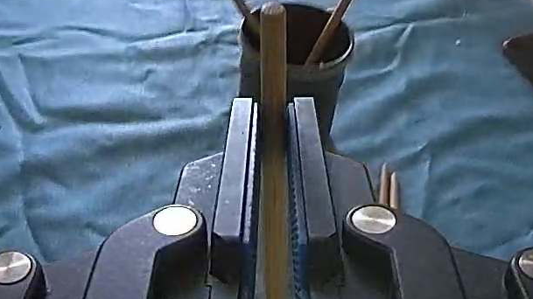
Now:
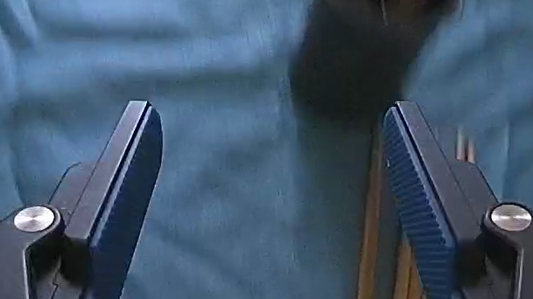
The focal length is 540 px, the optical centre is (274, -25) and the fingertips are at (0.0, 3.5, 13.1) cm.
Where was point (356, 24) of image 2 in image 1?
[274, 82]
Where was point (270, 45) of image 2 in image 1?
[219, 109]
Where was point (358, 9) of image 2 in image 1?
[274, 69]
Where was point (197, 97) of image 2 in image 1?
[166, 153]
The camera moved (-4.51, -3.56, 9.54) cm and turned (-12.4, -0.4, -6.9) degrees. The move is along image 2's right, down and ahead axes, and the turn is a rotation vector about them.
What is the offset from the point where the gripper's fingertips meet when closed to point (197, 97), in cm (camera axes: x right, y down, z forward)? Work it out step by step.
Match in image 1: (166, 153)
Lens distortion: too large to triangulate
Depth: about 32.1 cm
Right of the camera: about -4.7 cm
Down from the camera: about 7.5 cm
Offset = (right, down, depth) - fingertips = (-4.7, 7.5, 32.1) - (0.0, 3.5, 13.1) = (-4.7, 4.0, 19.0) cm
Would the fingertips close on that exact spot? no
